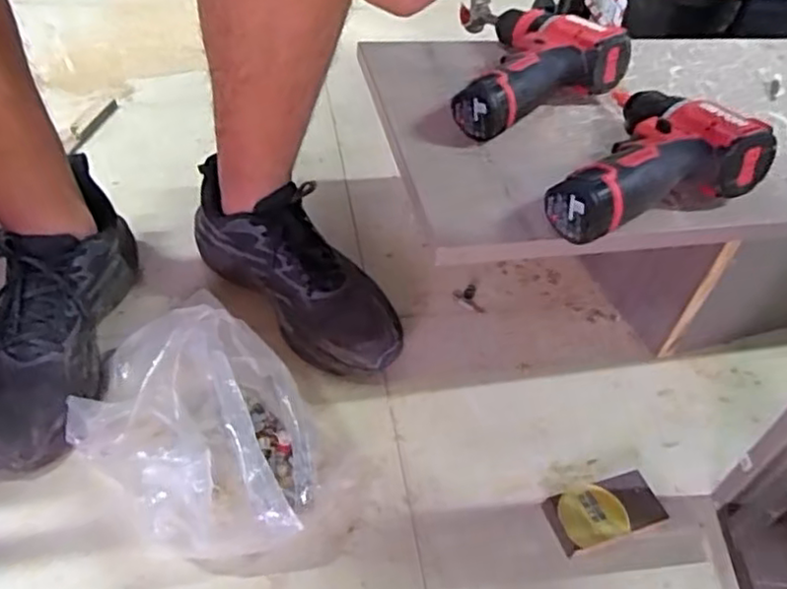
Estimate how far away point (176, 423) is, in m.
0.494
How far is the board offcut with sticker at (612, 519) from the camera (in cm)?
56.1
